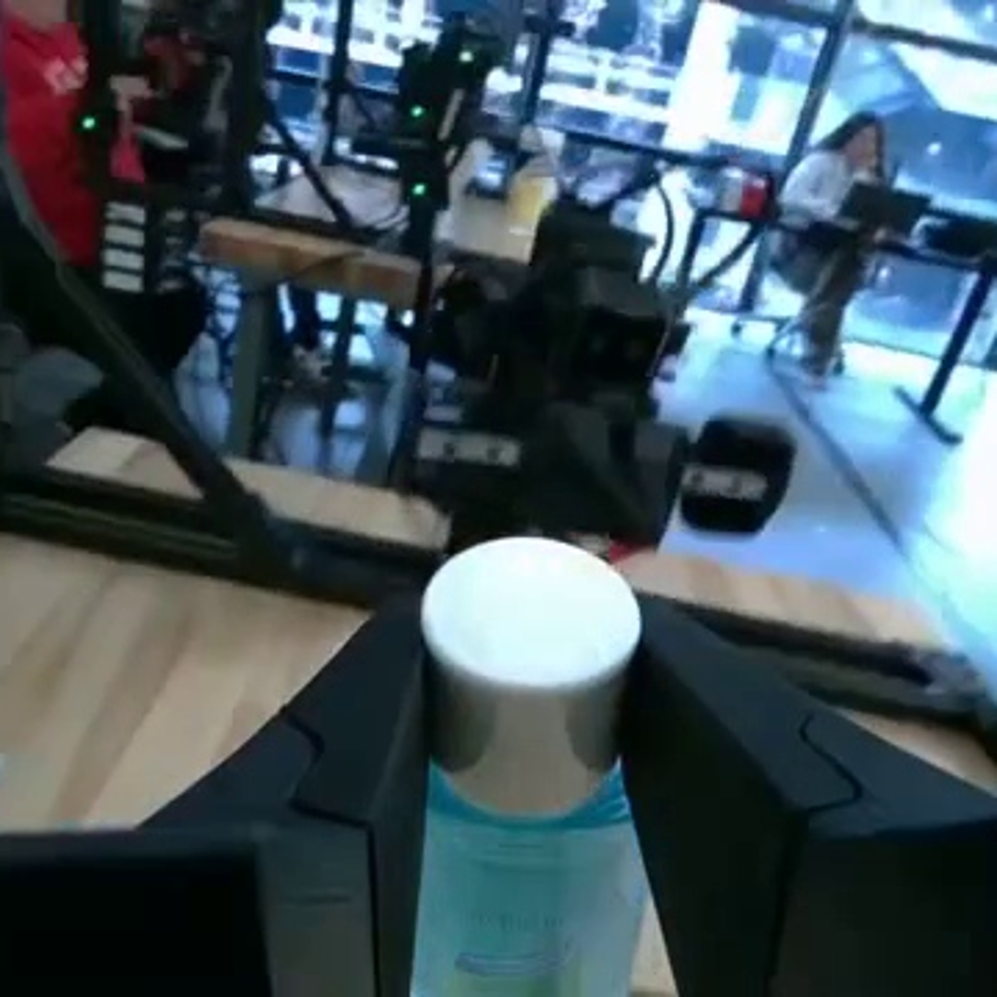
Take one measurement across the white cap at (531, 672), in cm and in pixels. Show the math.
True span ≈ 2.9 cm
Opposite edges: (531, 538), (531, 815)
Span in pixels = 815 - 538 = 277 px
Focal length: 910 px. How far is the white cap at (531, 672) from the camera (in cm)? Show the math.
Distance = focal length * true span / span in pixels = 910 * 2.9 / 277 = 9.5 cm
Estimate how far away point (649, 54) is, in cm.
395.4
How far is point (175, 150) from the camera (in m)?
1.65
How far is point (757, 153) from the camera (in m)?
4.06
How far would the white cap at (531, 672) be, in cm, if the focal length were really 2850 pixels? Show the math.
Distance = focal length * true span / span in pixels = 2850 * 2.9 / 277 = 29.8 cm
